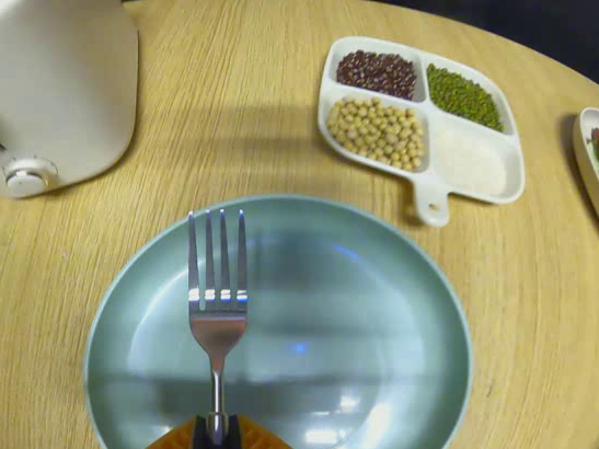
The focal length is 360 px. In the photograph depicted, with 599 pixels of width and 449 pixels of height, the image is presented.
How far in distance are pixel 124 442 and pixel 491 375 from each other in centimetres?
21.9

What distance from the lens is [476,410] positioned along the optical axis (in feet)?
0.578

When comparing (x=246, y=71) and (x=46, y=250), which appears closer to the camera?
(x=46, y=250)

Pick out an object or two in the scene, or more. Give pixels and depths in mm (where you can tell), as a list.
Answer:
- white toaster [22,82]: 120 mm
- metal fork [217,297]
- pale green plate [386,307]: 190 mm

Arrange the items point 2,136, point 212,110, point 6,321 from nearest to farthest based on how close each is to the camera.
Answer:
1. point 2,136
2. point 6,321
3. point 212,110

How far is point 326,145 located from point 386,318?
0.136m

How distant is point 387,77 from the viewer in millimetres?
266

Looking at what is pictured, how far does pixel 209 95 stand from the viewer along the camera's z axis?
0.265 metres

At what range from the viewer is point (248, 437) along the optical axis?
0.349 ft

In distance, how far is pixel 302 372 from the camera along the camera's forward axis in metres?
0.175

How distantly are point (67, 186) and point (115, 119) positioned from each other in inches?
2.81

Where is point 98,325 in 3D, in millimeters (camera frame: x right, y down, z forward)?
(-99, 56, 151)

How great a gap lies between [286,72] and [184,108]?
0.093m

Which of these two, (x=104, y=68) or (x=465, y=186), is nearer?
(x=104, y=68)

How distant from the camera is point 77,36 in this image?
14.3cm

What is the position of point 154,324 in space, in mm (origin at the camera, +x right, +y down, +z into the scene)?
(-75, 60, 171)

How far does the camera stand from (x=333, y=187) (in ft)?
0.760

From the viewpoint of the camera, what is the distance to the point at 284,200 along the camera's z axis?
18.6cm
